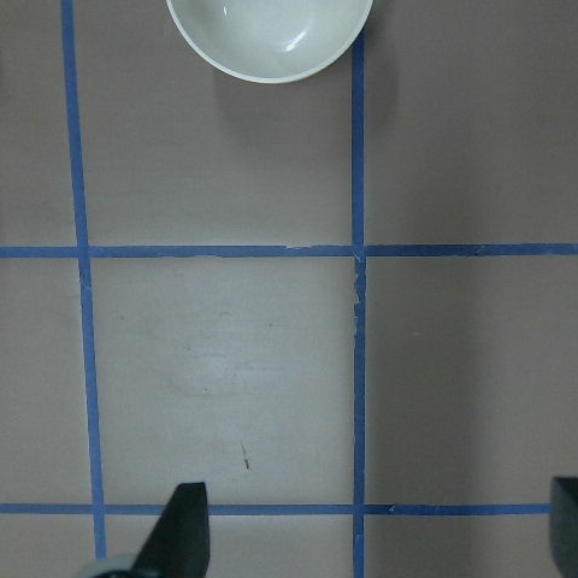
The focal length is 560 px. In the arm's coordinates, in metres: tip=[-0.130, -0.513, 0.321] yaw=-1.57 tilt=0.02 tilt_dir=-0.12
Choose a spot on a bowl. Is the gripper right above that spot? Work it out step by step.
Bowl: at (271, 34)
Going straight down, the gripper lands at: (348, 320)
Gap right in the image ≈ -0.060 m
Gap up in the image ≈ 0.239 m
Image right, in the arm's axes = (cos(yaw), sin(yaw)) = (cos(-1.57), sin(-1.57)) = (0.001, -1.000)
Image up, in the arm's axes = (-sin(yaw), cos(yaw)) = (1.000, 0.001)
Move = gap right * image right + gap up * image up = -0.060 * (0.001, -1.000) + 0.239 * (1.000, 0.001) = (0.239, 0.060) m
New position = tip + move = (-0.130, -0.513) + (0.239, 0.060) = (0.109, -0.453) m
Distance to move = sqrt(0.239^2 + 0.060^2) = 0.246 m
Lined up (within 0.02 m)? 0.246 >= 0.02, so no
